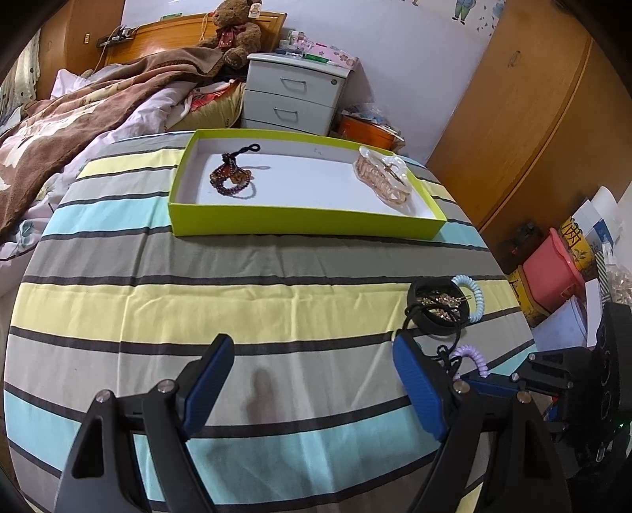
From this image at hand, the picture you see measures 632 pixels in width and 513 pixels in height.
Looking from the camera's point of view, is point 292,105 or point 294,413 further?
point 292,105

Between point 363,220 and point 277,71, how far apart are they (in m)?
0.892

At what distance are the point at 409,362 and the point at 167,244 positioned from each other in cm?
18.6

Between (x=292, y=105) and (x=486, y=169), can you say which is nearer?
(x=486, y=169)

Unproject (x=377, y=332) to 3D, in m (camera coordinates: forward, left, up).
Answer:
(0.175, -0.049, -0.046)

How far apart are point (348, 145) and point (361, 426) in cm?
32.1

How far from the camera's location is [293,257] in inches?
7.72

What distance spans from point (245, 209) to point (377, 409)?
17.0 cm

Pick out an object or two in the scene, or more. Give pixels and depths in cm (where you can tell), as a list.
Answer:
- dark bead bracelet (231, 178)
- brown blanket (79, 111)
- wooden wardrobe (533, 118)
- pink bin (553, 268)
- green tray (304, 229): 20.6 cm
- dish (439, 308): 18.2 cm

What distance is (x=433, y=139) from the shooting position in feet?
3.854

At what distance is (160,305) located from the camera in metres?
0.142

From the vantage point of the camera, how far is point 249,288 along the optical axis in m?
0.169

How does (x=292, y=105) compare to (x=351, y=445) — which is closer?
(x=351, y=445)

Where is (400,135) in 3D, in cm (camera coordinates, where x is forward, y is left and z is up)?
(118.8, -51.3, 79.4)

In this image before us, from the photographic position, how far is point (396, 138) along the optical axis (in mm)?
1059

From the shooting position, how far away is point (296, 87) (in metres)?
0.746

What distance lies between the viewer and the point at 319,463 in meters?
0.111

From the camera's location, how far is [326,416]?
0.427 ft
